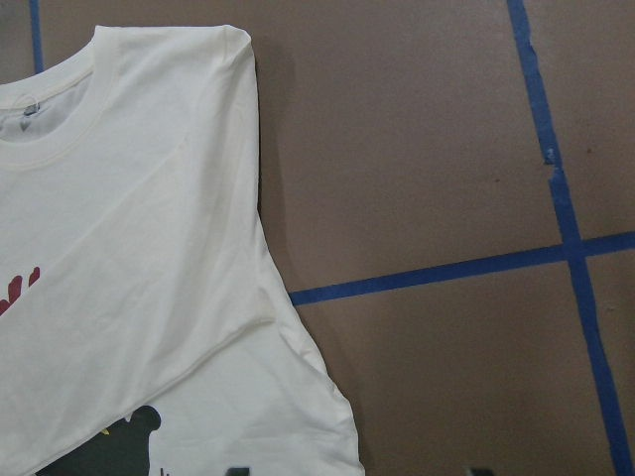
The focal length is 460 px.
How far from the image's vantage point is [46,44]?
0.425 m

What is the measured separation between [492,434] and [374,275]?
0.122m

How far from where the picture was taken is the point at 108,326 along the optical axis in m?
0.372

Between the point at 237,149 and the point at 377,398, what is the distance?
0.203 meters

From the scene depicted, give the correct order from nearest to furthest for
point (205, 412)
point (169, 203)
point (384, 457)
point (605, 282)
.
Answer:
point (605, 282), point (384, 457), point (205, 412), point (169, 203)

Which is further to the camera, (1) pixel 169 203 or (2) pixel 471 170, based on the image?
(1) pixel 169 203

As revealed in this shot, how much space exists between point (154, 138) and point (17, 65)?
7.12 inches

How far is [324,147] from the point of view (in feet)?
1.088

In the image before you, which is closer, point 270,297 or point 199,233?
point 270,297

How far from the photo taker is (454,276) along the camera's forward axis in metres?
0.296

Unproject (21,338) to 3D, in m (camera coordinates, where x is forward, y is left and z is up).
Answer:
(0.401, 0.261, -0.090)

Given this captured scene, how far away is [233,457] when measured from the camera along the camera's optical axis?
12.75 inches

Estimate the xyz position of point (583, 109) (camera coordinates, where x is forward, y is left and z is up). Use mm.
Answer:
(281, -163, 78)

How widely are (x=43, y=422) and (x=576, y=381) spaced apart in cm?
40.7

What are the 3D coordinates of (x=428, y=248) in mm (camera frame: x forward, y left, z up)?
(303, -72, -8)

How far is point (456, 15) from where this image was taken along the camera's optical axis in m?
0.310

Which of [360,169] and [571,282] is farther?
[360,169]

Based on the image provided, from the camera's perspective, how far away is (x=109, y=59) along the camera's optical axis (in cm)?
39.9

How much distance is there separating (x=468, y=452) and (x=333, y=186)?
0.635 feet

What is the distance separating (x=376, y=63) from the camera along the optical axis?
32.5cm

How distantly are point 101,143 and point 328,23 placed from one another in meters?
0.216

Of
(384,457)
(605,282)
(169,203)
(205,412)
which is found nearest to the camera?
(605,282)

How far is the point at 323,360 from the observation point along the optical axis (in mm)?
318
